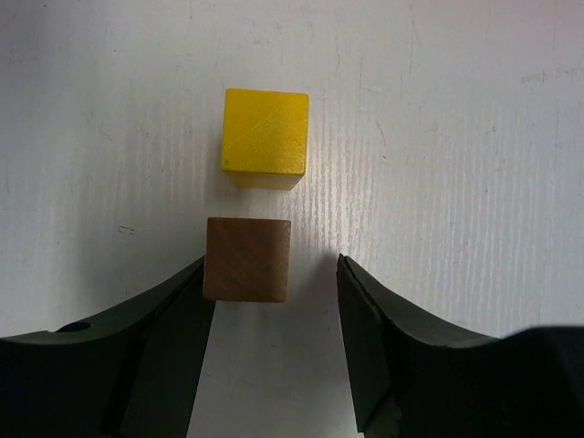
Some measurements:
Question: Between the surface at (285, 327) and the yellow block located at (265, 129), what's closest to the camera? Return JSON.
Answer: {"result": "yellow block located at (265, 129)"}

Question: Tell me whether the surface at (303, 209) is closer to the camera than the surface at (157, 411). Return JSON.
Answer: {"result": false}

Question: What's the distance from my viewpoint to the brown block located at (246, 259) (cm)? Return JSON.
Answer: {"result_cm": 10.2}

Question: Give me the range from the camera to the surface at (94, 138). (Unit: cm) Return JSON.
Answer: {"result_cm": 14.6}

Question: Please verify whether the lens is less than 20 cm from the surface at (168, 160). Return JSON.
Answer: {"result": true}

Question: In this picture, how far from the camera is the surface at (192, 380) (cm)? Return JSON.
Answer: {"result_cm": 11.2}

